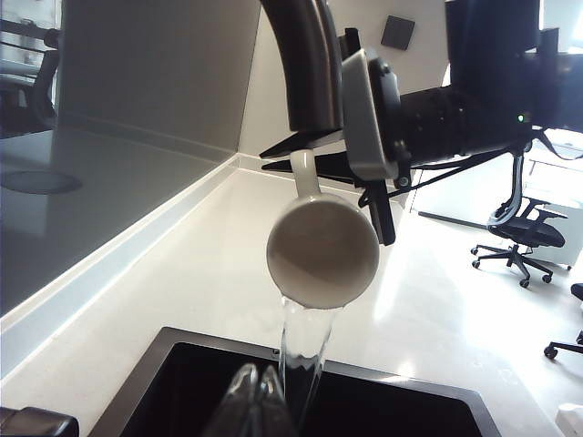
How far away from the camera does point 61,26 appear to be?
15.29 inches

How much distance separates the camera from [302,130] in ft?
0.56

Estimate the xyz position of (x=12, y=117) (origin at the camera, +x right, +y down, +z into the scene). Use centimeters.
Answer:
(-24.4, -8.7, 35.3)

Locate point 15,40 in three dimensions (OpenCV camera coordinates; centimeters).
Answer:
(-23.1, -14.6, 33.6)

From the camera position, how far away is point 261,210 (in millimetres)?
1055

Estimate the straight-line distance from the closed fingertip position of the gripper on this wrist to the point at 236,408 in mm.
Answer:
13

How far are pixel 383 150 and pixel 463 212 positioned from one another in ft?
14.38

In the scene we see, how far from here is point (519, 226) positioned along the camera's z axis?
3084mm

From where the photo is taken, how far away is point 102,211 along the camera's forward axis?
55.1 centimetres

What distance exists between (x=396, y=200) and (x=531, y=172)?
3.03 meters

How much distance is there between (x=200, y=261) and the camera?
710 millimetres

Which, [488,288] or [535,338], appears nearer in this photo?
[535,338]

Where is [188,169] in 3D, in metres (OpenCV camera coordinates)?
(-0.241, -0.108, 0.897)

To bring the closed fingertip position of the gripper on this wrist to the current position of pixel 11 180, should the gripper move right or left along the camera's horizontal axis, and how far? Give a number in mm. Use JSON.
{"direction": "left", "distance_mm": 247}

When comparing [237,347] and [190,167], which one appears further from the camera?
[190,167]

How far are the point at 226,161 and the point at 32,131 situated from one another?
0.89 metres

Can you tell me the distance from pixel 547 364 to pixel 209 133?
2.01 m

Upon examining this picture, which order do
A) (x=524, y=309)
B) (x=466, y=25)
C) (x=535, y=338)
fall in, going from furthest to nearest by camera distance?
(x=524, y=309) → (x=535, y=338) → (x=466, y=25)

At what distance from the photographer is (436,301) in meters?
0.75

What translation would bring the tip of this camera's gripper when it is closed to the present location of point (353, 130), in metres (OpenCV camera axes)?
(0.042, -0.091, 0.152)

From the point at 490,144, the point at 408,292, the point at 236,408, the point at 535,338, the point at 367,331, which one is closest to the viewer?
the point at 236,408

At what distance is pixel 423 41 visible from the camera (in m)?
1.29

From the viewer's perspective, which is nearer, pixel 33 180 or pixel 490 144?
pixel 490 144

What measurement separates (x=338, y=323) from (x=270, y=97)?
948mm

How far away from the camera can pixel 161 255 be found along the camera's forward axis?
70.3 cm

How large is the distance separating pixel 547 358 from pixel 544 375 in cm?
19.7

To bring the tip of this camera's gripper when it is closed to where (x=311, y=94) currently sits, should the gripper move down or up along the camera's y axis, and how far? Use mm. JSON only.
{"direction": "up", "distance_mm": 88}
